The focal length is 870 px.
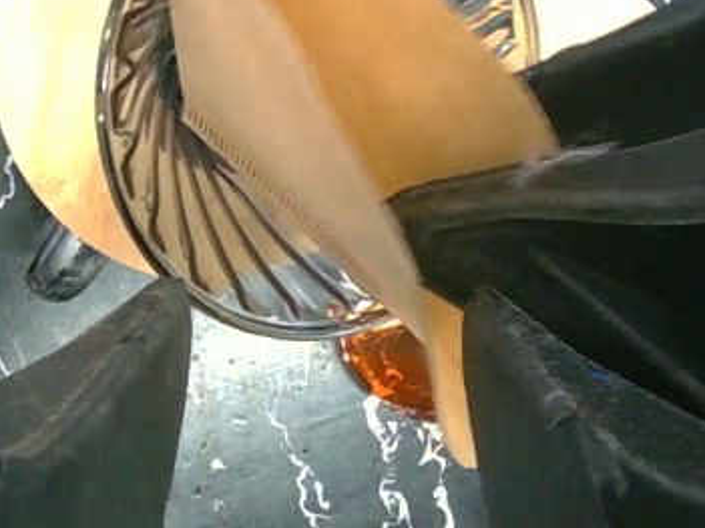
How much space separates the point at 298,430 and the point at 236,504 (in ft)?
0.13

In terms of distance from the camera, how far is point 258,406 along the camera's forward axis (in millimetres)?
364

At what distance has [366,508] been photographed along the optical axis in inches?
15.22

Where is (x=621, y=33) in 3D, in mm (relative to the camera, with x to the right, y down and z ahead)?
(46, -39, 146)

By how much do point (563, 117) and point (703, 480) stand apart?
0.320 feet

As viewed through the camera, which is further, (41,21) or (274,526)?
(274,526)

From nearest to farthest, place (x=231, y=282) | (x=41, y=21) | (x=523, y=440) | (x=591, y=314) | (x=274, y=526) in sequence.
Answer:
(x=523, y=440)
(x=591, y=314)
(x=231, y=282)
(x=41, y=21)
(x=274, y=526)

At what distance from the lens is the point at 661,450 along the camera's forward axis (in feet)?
0.27

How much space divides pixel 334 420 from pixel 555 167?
261mm

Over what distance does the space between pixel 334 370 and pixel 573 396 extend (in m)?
0.28

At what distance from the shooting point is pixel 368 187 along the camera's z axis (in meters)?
0.14

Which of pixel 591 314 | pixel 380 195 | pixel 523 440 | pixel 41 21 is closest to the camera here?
pixel 523 440

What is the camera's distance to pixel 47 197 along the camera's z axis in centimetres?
22.4

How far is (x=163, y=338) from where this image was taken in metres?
0.14

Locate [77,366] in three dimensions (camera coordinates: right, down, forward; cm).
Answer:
(-3.4, 1.3, 10.7)

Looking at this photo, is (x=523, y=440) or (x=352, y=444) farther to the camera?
(x=352, y=444)

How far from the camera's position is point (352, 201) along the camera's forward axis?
5.95 inches

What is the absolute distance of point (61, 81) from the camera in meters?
0.22

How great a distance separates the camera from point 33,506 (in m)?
0.08

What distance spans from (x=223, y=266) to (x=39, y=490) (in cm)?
11.3

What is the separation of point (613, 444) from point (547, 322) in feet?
0.19

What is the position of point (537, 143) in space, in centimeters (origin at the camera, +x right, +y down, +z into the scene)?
(3.1, -2.1, 14.8)

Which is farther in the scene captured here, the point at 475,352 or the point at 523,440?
the point at 475,352
